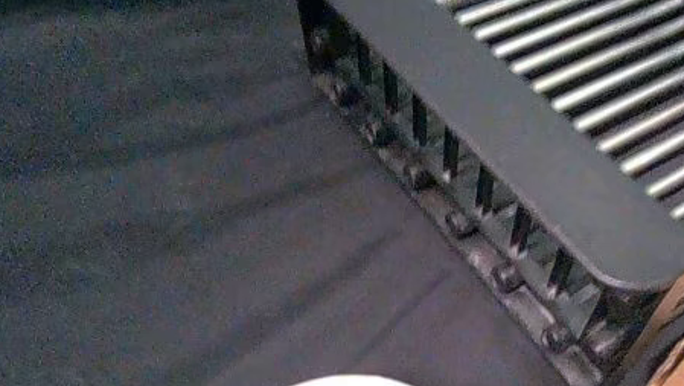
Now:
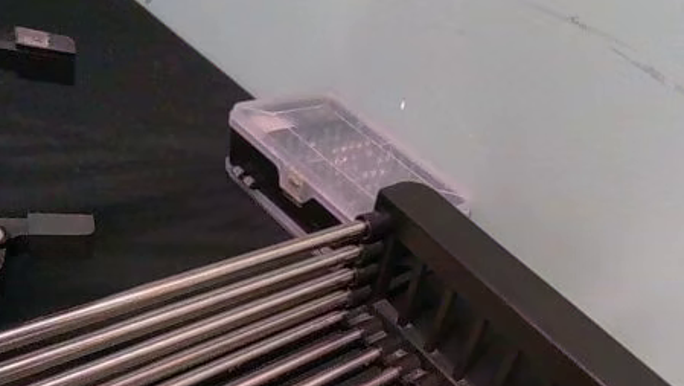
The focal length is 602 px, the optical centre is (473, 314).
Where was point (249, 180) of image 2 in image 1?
out of view
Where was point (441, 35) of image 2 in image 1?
out of view
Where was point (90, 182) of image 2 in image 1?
out of view
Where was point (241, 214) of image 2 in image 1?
out of view
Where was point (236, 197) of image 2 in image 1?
out of view
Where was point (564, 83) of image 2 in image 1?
out of view
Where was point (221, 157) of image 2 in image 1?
out of view
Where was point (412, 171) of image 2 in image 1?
out of view
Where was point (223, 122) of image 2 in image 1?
out of view
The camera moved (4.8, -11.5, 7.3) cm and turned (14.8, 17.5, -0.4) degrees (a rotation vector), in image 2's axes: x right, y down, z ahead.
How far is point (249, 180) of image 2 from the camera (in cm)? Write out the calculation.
Same point in image 1: out of view, so can't triangulate
Depth by eye ≈ 41.2 cm
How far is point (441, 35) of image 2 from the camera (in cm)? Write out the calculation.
Same point in image 1: out of view, so can't triangulate
Depth by eye ≈ 38.5 cm
